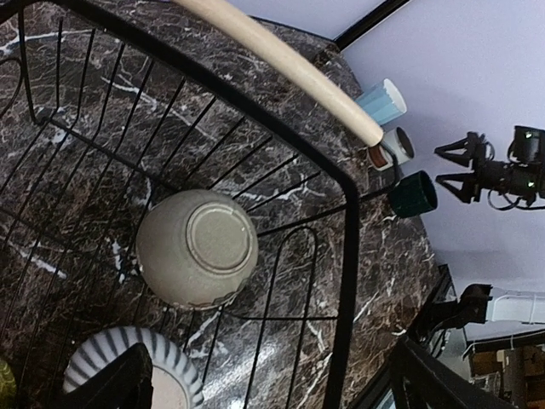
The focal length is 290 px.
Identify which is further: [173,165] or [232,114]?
[232,114]

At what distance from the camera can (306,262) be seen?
1.287ft

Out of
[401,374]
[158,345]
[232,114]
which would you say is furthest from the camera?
[232,114]

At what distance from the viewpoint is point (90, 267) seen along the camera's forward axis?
0.759 ft

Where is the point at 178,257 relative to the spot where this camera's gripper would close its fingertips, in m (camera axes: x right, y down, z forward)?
(-0.067, -0.015, 0.116)

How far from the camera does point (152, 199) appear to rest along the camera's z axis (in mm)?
290

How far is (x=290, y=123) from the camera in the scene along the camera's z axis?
0.47 m

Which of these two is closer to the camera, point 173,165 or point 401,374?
point 401,374

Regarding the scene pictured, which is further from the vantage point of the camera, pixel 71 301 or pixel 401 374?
pixel 71 301

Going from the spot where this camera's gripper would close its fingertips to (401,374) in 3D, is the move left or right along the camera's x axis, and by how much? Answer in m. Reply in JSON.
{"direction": "right", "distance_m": 0.044}

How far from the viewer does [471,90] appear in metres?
0.57

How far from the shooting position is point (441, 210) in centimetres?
70.3

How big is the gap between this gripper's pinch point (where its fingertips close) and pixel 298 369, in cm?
28.2

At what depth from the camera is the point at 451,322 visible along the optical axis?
498 mm

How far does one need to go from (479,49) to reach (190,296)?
803 mm

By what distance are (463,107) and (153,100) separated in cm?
70.3

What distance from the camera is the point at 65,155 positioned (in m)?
0.24

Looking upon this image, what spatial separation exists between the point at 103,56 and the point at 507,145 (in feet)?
2.73

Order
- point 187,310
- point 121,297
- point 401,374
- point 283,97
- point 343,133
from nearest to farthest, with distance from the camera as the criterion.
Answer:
1. point 401,374
2. point 121,297
3. point 187,310
4. point 283,97
5. point 343,133

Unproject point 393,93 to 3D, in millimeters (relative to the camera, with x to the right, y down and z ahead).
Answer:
(279, -243, 562)

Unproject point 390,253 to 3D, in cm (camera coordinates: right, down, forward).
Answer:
(24.6, 9.5, 53.5)

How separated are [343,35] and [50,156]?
825 mm

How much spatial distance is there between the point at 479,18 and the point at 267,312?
0.81 m

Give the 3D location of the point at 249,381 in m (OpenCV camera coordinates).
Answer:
(-0.017, 0.193, 0.282)

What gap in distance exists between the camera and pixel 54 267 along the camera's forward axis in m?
0.21

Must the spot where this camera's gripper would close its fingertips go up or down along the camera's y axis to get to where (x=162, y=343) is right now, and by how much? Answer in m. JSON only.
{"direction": "down", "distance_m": 0.037}

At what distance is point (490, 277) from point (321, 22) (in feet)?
2.71
